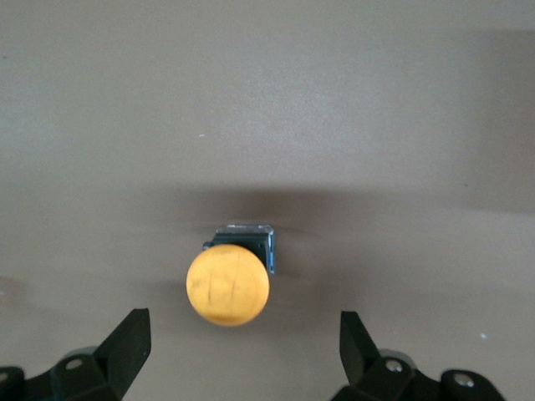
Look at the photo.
In camera coordinates, the yellow button at 227,281 has a depth of 15 centimeters.
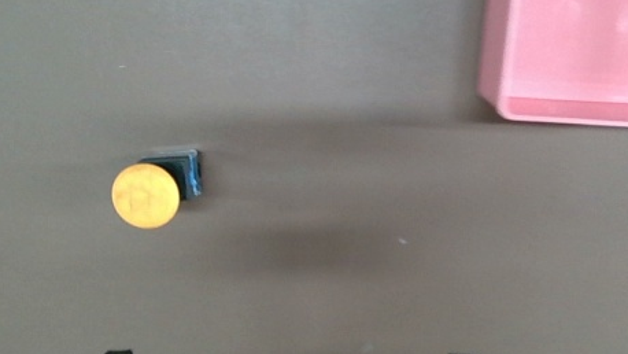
In camera coordinates, the pink box at 619,28 has a depth of 37 centimeters.
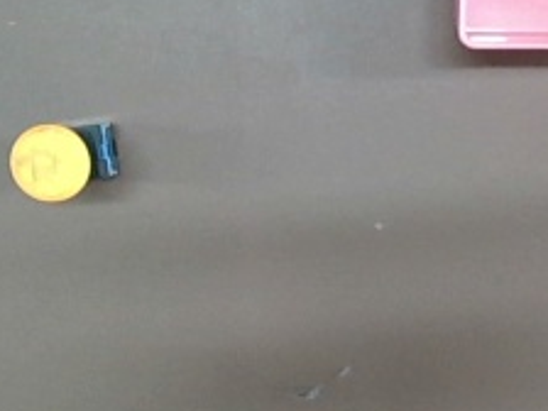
In camera coordinates, the yellow button at 50,160 has a depth of 47 centimeters.
